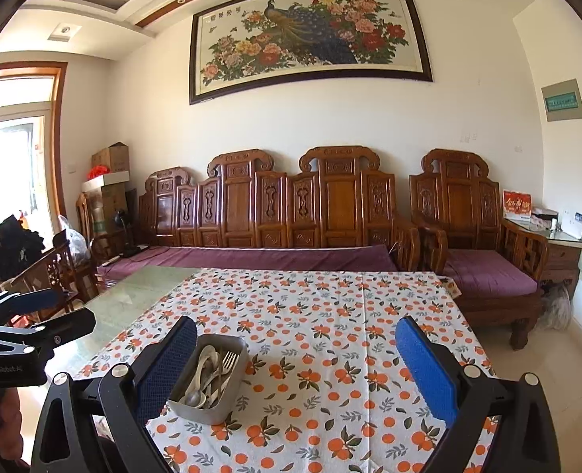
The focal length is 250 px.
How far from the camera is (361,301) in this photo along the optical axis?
70.5 cm

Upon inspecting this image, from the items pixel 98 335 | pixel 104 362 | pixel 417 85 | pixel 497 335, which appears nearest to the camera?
pixel 104 362

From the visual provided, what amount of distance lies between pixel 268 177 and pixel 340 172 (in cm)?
48.3

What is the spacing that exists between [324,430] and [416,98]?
5.864 feet

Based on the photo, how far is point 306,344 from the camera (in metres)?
0.545

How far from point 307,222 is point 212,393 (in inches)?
50.76

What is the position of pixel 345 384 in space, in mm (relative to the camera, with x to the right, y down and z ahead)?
(107, 289, 408)

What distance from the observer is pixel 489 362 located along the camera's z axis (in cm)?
36.3

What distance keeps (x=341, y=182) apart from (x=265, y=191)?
513 millimetres

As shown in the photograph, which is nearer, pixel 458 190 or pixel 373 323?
pixel 373 323

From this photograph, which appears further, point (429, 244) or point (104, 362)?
point (429, 244)

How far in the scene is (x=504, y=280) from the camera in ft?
2.696

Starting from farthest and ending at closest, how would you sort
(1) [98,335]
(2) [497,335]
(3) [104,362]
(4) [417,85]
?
1. (4) [417,85]
2. (2) [497,335]
3. (1) [98,335]
4. (3) [104,362]

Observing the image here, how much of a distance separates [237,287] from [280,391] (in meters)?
0.499

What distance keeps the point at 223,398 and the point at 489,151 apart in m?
1.978

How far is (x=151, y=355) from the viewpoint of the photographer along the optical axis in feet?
0.257

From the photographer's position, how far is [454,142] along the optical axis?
4.294ft

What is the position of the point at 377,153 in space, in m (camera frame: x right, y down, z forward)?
(0.563, -0.548, 1.478)

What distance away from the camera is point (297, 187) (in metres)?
1.600

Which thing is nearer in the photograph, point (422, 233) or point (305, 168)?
point (422, 233)

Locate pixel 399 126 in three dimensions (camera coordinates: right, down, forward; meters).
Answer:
(0.707, -0.737, 1.391)

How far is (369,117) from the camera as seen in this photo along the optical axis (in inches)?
56.19

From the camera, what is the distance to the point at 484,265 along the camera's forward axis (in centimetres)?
101.0
